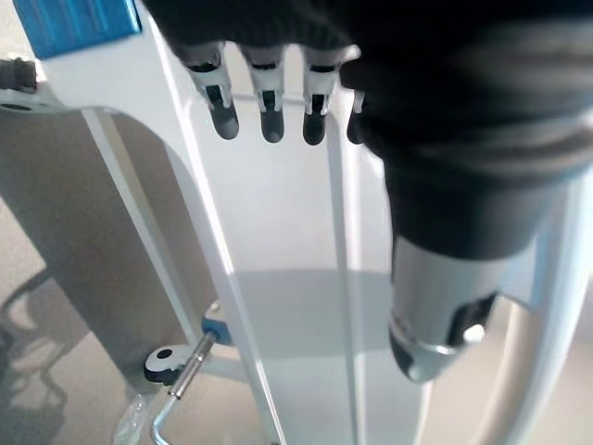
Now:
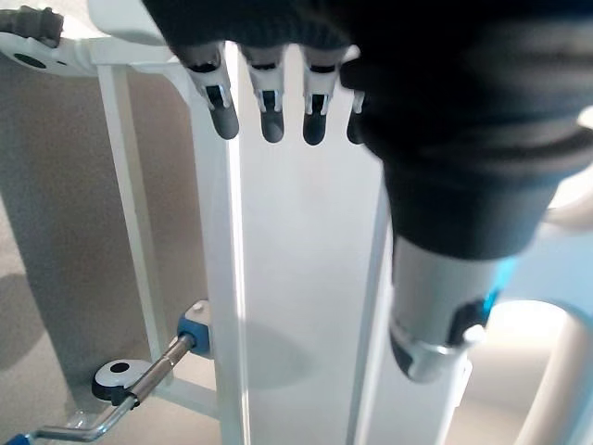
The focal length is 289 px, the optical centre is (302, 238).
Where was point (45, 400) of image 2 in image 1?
[107, 391]
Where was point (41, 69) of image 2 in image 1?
[27, 111]
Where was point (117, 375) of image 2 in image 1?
[164, 361]
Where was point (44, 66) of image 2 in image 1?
[29, 108]
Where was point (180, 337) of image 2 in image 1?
[205, 334]
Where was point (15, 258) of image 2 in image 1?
[52, 281]
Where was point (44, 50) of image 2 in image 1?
[24, 97]
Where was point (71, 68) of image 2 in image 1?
[54, 107]
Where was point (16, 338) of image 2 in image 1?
[70, 347]
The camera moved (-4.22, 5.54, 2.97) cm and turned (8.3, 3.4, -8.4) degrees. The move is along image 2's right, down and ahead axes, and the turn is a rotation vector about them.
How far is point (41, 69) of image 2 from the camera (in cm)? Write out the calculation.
Match in image 1: (27, 111)
Lens distortion: small
With the camera's turn undone = (27, 111) rotated by (-8.3, -3.4, 8.4) degrees = (30, 114)
Shift in y = 114 - 69 = 45 px
Pixels from centre = 114 - 238 = -124 px
Depth = (focal length · move down - pixels from centre · move ahead) / shift = (289 · 5.54 - (-124) · 2.97) / 45 = (1601.06 - (-368.28)) / 45 = 1969.34 / 45 = 43.8 cm
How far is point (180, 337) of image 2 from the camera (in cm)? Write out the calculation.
Match in image 1: (205, 334)
Lens distortion: small
With the camera's turn undone = (205, 334) rotated by (-8.3, -3.4, 8.4) degrees = (162, 368)
Shift in y = 368 - 337 = 31 px
Pixels from centre = 368 - 238 = 130 px
Depth = (focal length · move down - pixels from centre · move ahead) / shift = (289 · 5.54 - 130 · 2.97) / 31 = (1601.06 - 386.1) / 31 = 1214.96 / 31 = 39.2 cm
